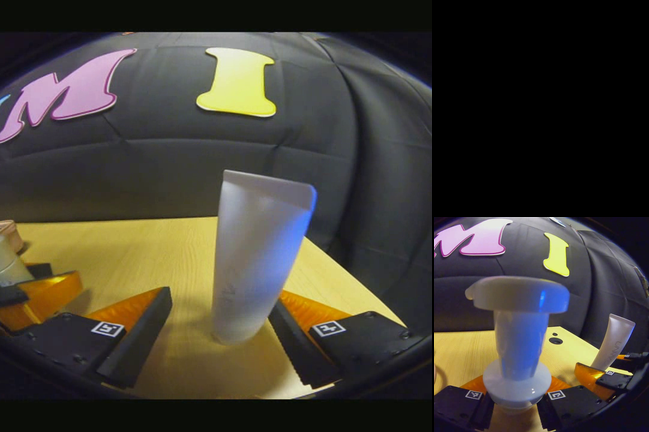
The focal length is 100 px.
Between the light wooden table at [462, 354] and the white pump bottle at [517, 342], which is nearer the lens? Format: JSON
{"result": "white pump bottle"}
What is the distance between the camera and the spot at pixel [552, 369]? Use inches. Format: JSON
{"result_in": 8.6}
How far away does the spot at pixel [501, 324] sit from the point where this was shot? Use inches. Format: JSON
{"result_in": 1.9}
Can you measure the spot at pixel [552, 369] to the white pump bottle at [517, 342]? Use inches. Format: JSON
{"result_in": 8.2}
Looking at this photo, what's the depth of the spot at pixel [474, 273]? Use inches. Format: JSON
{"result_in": 8.2}
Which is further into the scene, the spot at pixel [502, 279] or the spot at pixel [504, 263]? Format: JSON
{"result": "spot at pixel [504, 263]"}
